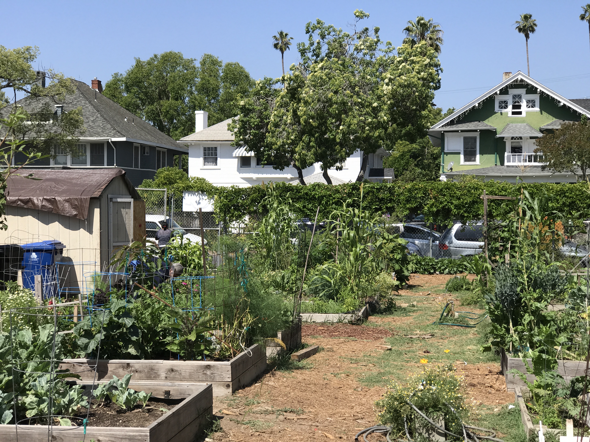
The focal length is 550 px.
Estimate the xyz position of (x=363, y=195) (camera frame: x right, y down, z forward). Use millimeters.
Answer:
(2299, -853, 18469)

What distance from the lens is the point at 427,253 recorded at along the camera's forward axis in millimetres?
18000

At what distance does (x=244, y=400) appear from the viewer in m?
5.41

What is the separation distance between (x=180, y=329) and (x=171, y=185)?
24122 millimetres

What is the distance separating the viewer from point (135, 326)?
545 cm

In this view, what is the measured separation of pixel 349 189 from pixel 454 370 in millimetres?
13083

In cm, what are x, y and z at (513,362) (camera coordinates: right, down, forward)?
(238, 154, 597)

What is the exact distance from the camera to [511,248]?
10070 mm

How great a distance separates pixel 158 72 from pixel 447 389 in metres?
47.5

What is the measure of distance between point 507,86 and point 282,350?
30693mm

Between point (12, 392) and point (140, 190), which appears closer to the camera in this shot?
point (12, 392)

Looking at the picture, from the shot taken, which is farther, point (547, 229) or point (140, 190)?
point (140, 190)

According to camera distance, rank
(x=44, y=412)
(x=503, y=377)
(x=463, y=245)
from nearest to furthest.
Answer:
(x=44, y=412) → (x=503, y=377) → (x=463, y=245)

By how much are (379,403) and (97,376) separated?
2.70 meters

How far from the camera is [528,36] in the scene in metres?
54.9

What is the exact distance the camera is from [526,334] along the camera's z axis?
600 cm

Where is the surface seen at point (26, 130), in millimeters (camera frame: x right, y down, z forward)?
(-11468, -3898, 23516)

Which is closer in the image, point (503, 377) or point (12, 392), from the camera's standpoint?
point (12, 392)

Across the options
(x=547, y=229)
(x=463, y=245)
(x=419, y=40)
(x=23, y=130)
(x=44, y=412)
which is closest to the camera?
(x=44, y=412)

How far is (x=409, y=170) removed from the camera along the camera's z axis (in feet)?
159

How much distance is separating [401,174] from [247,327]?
4416 cm

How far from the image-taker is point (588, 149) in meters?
25.9

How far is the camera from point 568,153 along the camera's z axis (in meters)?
26.9
